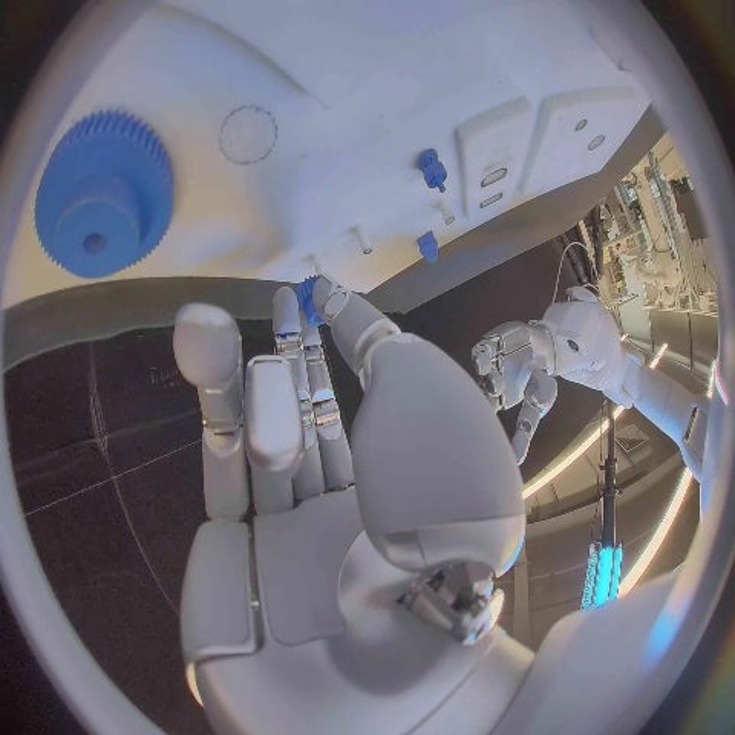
[request] Is it the case that point x=455, y=201 lies farther from the camera than point x=446, y=181? (yes/no)
[reply] yes
[request] Is point x=230, y=267 farther from the camera than point x=406, y=160, or is it the other way around?
[reply] point x=230, y=267
[request] Depth reading at point x=392, y=161, in cm? No need to be exact.
[reply] 10
[request] Could you estimate how far point x=357, y=276 is from the camera, in cm? No need to be exact.
[reply] 25
[request] Can you tell how far point x=233, y=209 is from the camera, in cm? No need to be exact.
[reply] 8
[request] How far does point x=455, y=201 sit from point x=230, y=267, in cm? No need to be exact.
[reply] 19
[request] Taking depth into account, what's the distance between point x=357, y=276 and point x=233, y=209, in cm? No need to be exact.
[reply] 18
